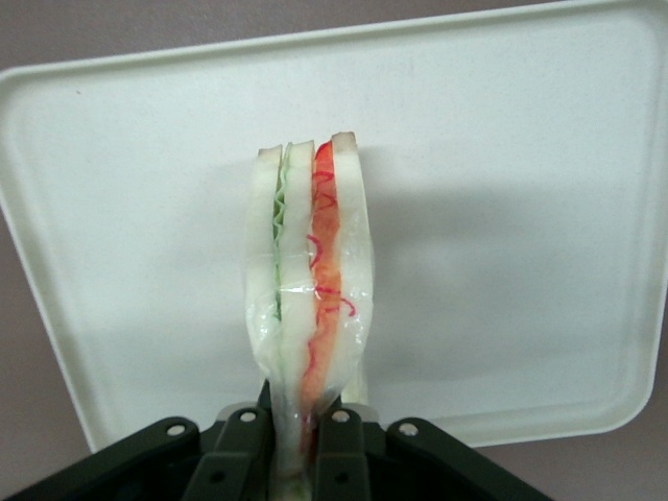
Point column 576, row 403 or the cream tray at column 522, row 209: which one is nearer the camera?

Of point column 576, row 403 and the cream tray at column 522, row 209, the camera is closer to the cream tray at column 522, row 209.

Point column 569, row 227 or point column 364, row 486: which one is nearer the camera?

Of point column 569, row 227 and point column 364, row 486, the camera is closer to point column 364, row 486.

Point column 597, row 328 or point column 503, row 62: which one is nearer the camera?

Of point column 597, row 328 and point column 503, row 62, the camera is closer to point column 503, row 62.

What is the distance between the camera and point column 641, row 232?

Relative to the camera, point column 641, row 232 sits at a depth of 247 mm.

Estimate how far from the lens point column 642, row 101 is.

The depth of point column 642, row 101 is 224 mm.

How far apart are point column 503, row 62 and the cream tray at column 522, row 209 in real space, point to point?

Straight-line distance, point column 503, row 62 to the cream tray at column 522, row 209: 83 mm.

